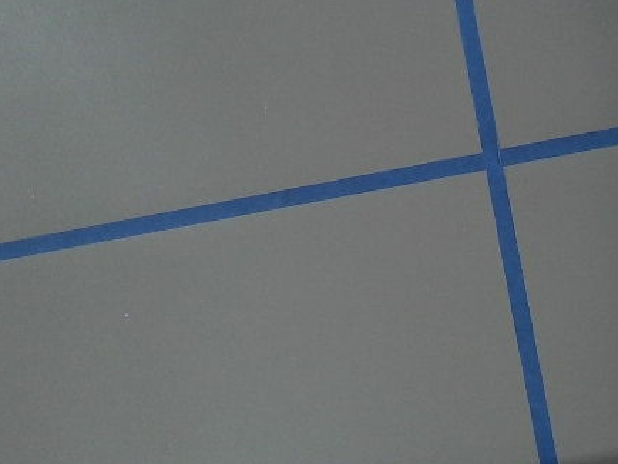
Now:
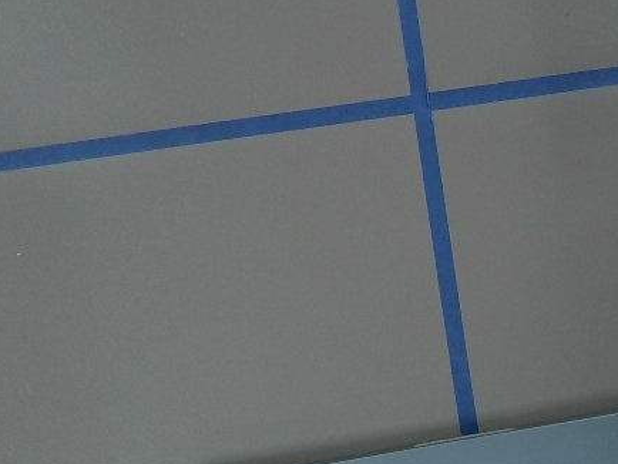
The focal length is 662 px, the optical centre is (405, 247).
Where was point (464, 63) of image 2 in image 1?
[534, 118]
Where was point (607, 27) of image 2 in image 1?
out of view
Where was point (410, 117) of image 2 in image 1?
[483, 174]
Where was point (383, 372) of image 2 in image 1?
[465, 420]
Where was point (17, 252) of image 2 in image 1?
[126, 314]
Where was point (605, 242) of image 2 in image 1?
out of view
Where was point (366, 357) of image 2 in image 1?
[448, 406]
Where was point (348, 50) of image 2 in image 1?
[420, 113]
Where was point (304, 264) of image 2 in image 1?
[385, 317]
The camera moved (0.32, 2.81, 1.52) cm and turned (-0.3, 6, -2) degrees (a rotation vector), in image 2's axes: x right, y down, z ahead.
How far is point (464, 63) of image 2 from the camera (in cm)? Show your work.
Match in image 1: (534, 118)
Lens distortion: small
With the camera's turn undone = (534, 118) rotated by (0.3, -6, 2) degrees = (468, 120)
Shift in y = 120 − 63 = 57 px
Pixels from centre = 120 − 247 = -127 px
Depth = (focal length × move down − pixels from centre × move ahead) / shift = (662 × 2.81 − (-127) × 1.52) / 57 = (1860.22 − (-193.04)) / 57 = 2053.26 / 57 = 36.0 cm
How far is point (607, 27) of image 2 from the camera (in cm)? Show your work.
Match in image 1: out of view, so can't triangulate
Depth by eye ≈ 36.4 cm
